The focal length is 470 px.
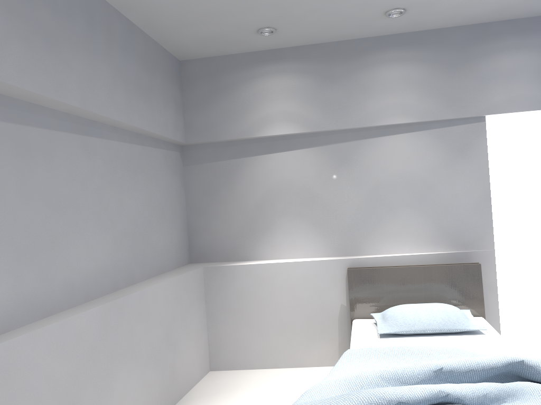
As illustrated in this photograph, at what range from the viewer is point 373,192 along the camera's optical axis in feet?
13.2

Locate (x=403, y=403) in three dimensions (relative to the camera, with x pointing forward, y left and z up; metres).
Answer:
(1.92, -0.55, -0.82)

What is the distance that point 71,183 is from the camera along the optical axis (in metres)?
2.66

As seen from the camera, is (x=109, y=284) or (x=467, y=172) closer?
(x=109, y=284)

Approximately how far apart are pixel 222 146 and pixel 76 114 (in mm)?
1688

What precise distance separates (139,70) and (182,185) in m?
1.23

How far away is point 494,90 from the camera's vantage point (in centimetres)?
379

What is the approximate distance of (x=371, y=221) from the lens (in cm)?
402

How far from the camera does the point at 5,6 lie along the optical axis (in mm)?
2049

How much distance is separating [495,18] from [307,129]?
1.73m

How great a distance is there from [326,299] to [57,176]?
7.71 ft

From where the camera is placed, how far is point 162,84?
3775 mm

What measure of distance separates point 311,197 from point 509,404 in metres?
2.40

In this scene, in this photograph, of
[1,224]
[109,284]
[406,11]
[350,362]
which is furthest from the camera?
[406,11]

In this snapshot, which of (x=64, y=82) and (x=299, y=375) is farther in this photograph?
(x=299, y=375)

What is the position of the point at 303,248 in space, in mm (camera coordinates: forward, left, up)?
(4138, -292, -408)

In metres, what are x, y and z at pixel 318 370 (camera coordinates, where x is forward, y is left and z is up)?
(3.86, -0.39, -1.39)

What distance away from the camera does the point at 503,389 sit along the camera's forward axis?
80.1 inches

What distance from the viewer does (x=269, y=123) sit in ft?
13.4

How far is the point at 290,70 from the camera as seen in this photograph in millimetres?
4061

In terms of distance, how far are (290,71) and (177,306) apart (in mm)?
2176

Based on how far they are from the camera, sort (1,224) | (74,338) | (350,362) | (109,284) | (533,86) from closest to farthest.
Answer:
(1,224) → (74,338) → (350,362) → (109,284) → (533,86)

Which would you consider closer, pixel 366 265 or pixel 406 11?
pixel 406 11
